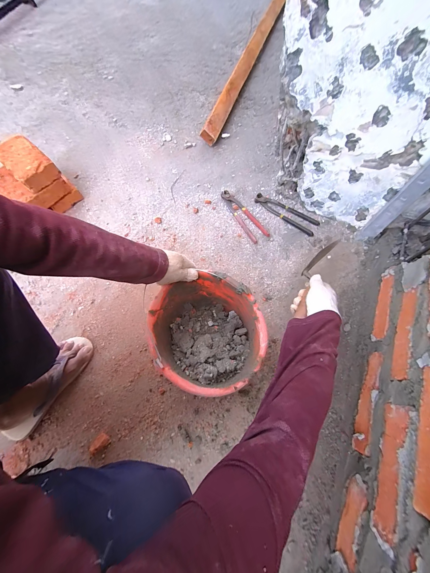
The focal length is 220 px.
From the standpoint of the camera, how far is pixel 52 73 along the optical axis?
3.516 feet

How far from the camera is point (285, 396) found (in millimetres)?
294

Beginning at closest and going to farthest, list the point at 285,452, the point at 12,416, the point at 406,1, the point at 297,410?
the point at 285,452 < the point at 297,410 < the point at 406,1 < the point at 12,416

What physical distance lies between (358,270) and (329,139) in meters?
0.35

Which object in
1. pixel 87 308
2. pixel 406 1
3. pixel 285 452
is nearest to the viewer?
pixel 285 452

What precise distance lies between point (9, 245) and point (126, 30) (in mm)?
1697

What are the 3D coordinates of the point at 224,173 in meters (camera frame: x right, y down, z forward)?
(0.035, -0.409, 0.810)

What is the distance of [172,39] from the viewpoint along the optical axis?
1.16 meters

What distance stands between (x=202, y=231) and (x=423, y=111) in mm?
542

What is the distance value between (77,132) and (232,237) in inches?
31.59

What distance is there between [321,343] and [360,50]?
0.49 m

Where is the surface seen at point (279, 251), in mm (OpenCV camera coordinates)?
(195, -105, 678)

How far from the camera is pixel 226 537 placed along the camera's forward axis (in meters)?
0.17

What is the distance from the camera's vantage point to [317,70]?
0.42 m

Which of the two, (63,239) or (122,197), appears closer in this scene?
(63,239)

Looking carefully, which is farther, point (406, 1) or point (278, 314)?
point (278, 314)

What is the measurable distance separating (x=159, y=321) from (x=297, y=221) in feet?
1.73

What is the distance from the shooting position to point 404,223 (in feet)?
1.98

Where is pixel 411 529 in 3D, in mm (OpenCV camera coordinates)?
(249, 309, 285)

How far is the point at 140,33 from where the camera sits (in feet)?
3.96

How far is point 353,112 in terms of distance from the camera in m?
0.45

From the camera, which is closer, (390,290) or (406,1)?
(406,1)

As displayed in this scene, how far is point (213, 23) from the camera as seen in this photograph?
1.18 meters
